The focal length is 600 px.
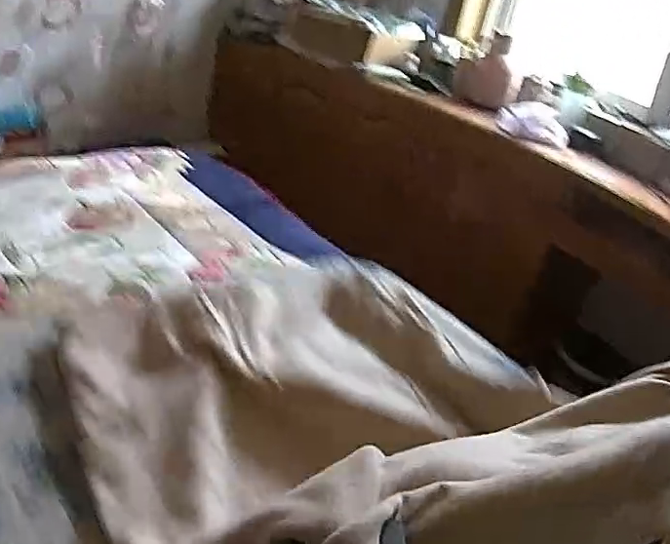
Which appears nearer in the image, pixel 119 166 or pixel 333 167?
pixel 119 166

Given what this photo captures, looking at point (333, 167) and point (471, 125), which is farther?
point (333, 167)

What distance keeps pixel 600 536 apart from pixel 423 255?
1.502 metres

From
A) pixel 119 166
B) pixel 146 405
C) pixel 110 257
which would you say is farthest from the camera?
pixel 119 166

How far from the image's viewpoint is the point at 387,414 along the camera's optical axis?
12.27 inches

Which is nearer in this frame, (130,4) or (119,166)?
(119,166)

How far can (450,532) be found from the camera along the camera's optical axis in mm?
116

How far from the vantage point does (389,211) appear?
5.513 feet

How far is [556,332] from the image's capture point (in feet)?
5.173

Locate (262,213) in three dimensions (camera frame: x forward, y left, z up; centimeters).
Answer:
(128.1, 15.2, 12.8)

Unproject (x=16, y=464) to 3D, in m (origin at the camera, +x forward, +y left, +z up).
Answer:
(0.250, 0.154, -0.085)

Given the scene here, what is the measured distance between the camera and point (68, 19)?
1.726m

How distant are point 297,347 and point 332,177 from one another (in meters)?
1.491

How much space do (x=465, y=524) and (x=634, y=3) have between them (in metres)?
1.852

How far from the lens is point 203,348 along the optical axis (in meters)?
0.346

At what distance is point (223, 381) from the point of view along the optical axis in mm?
330

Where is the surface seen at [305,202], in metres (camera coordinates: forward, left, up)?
(1.920, 0.093, 0.224)

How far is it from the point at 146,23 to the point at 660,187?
167.4cm

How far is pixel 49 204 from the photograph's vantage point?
3.701 feet

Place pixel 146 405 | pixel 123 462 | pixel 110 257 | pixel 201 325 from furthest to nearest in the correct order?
pixel 110 257
pixel 201 325
pixel 146 405
pixel 123 462

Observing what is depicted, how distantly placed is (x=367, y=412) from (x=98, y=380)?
5.84 inches

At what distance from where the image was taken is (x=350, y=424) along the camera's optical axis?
30.6 cm

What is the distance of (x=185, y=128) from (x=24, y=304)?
4.968 feet
